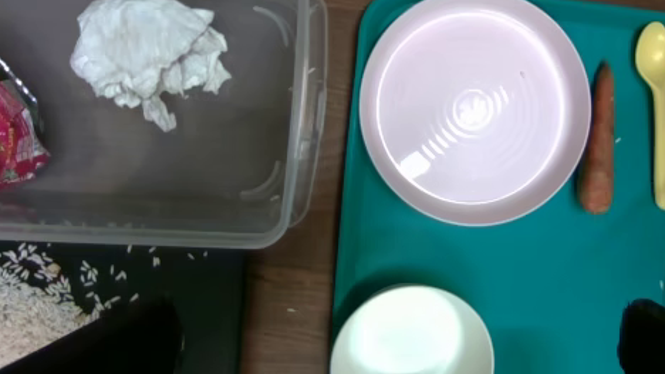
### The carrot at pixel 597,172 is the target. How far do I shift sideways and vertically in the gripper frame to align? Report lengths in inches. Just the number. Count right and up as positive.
[6.2, -4.2]

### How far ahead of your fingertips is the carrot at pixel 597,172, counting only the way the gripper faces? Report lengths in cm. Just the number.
25.7

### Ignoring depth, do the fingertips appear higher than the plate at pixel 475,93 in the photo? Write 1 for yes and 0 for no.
0

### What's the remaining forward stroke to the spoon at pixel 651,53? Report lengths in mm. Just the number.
314

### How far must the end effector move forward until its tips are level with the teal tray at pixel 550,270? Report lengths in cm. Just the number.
23.8

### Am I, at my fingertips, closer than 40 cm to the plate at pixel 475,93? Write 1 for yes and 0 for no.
1

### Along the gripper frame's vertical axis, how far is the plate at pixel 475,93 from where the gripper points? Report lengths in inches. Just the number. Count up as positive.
-2.0

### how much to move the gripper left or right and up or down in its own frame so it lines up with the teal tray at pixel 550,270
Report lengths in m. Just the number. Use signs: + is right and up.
[0.127, -0.191]

